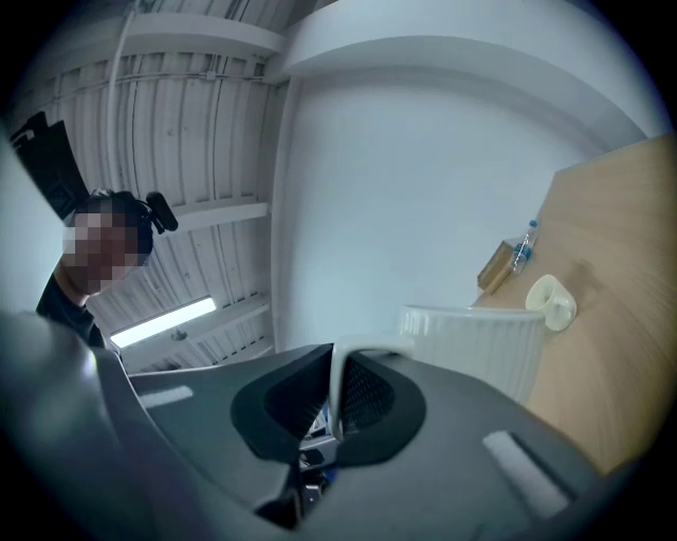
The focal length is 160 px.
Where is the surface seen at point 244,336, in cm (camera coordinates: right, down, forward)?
(-183.6, 142.4, 278.4)

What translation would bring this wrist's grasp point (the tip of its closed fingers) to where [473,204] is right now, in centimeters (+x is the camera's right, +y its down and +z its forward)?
(64.2, -33.8, 47.3)

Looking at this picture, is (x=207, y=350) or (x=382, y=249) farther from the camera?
(x=207, y=350)

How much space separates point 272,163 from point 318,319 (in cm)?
169.3

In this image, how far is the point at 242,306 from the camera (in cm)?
223.6

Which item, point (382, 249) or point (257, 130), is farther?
point (257, 130)

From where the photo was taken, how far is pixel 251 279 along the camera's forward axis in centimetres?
224.3

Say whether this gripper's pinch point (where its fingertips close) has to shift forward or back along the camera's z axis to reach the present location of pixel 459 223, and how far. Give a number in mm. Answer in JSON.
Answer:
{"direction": "forward", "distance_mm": 544}

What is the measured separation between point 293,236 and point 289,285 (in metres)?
0.699

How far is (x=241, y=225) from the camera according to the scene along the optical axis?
170.7 centimetres

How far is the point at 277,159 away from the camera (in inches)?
47.99

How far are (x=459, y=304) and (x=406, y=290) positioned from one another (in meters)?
0.326

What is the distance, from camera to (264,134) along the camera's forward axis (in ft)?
4.023

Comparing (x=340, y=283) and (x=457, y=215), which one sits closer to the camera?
(x=457, y=215)

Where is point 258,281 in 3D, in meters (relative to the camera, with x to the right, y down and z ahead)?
(-1.232, 0.253, 2.366)

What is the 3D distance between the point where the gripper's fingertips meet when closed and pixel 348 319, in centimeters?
139.1

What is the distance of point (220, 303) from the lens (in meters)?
2.016

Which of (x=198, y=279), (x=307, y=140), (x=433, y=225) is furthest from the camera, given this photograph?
(x=198, y=279)

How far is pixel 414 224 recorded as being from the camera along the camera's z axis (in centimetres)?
80.9

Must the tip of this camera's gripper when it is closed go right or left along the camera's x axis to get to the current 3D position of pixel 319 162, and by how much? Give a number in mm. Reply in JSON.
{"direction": "left", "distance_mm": 119}

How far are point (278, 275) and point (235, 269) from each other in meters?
0.610

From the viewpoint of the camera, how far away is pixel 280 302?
7.787 ft

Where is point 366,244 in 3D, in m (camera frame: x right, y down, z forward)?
(0.202, -0.143, 1.058)

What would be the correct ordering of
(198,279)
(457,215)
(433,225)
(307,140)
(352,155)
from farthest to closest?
(198,279) > (307,140) > (352,155) > (433,225) > (457,215)

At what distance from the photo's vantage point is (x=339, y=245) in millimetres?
1224

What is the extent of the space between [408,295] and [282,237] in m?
1.410

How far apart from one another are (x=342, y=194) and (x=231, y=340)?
10.353 feet
